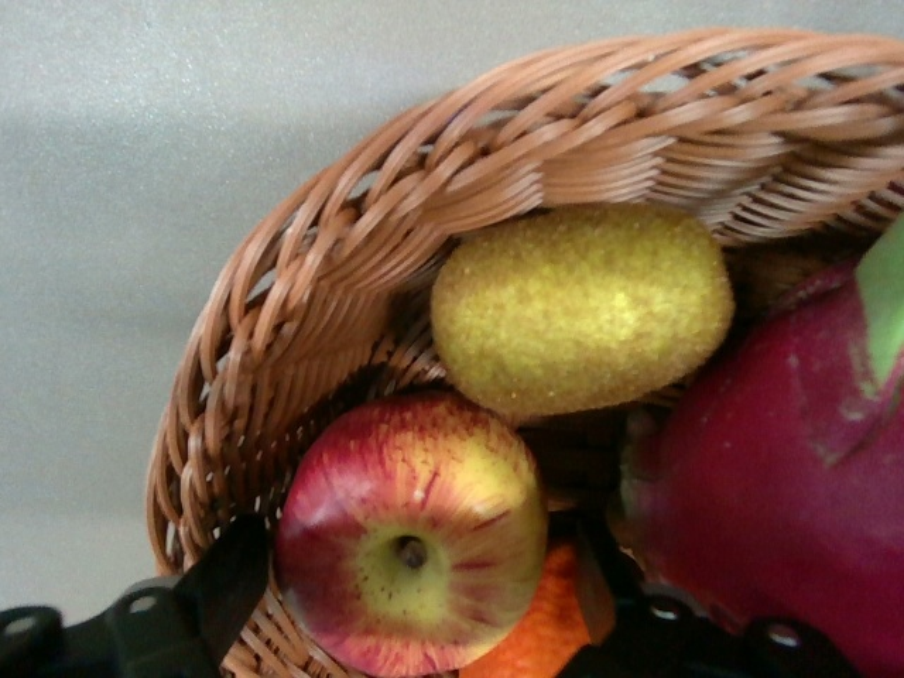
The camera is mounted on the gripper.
Suppose the apple stays put and the fuzzy yellow-brown fruit at x=579, y=302 gets nudged away from it. Seen from the camera, does the fuzzy yellow-brown fruit at x=579, y=302 slide right or left?
=> Right.
Splitting the image with a vertical line between the apple and the fuzzy yellow-brown fruit at x=579, y=302, is the fuzzy yellow-brown fruit at x=579, y=302 in the left or right part?
=> Right.
If you convert top-origin pixel y to y-up coordinates using y' = height - y, which has the smaller y', the fuzzy yellow-brown fruit at x=579, y=302 or the apple?
=> The apple.
A scanner reads this picture one horizontal line at a time, beginning with the bottom line. Which of the apple or the fuzzy yellow-brown fruit at x=579, y=302 does it reach first?
=> The apple.
